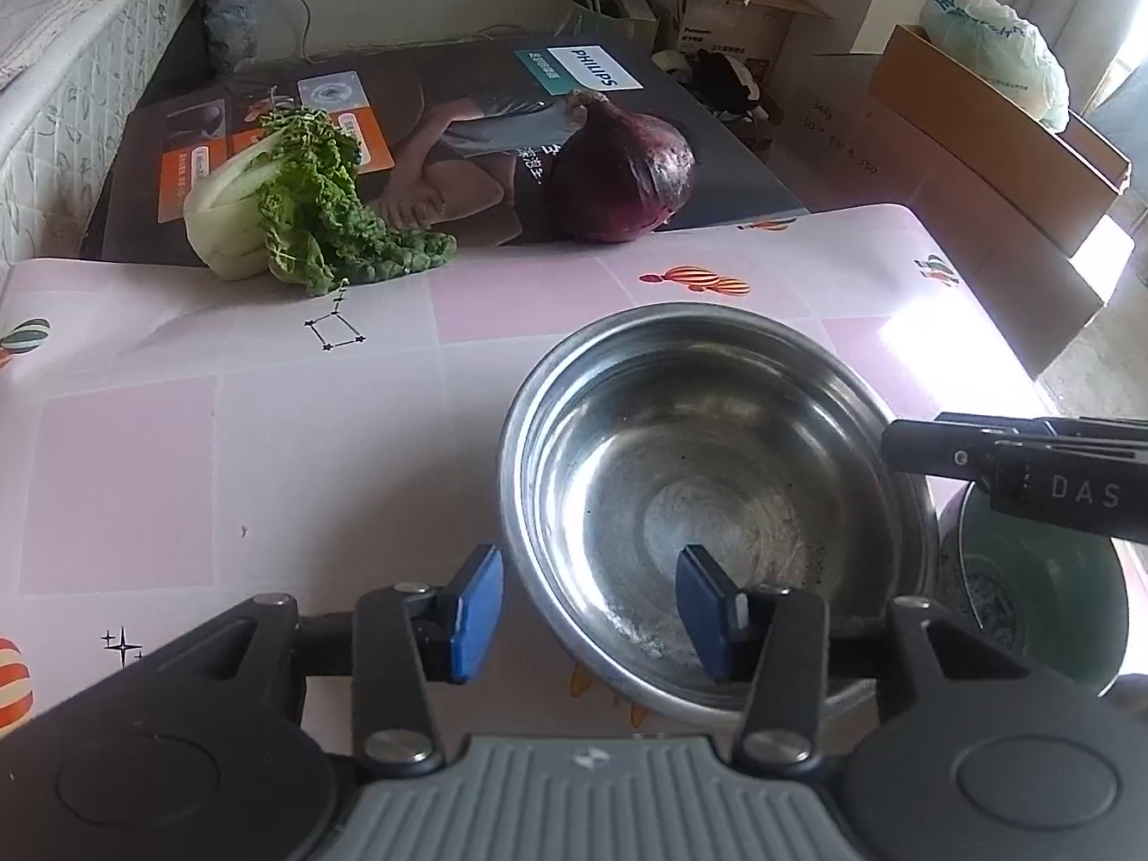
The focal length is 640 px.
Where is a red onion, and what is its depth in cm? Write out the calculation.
Position in the image: (626, 177)
Edges: (554, 157), (690, 192)
Span in the image = sqrt((690 - 554)**2 + (192 - 157)**2) = 140 px
True span ~ 8.8 cm
Depth = focal length * true span / span in the image = 640 * 8.8 / 140 = 40.2 cm
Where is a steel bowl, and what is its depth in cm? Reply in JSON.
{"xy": [712, 478], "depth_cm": 26.5}
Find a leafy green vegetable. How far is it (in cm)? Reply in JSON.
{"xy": [283, 211], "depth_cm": 31.0}
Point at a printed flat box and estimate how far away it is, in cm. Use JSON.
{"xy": [454, 108], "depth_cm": 50.0}
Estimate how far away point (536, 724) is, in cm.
20.3
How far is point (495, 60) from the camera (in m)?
0.562
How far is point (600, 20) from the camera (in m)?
1.217
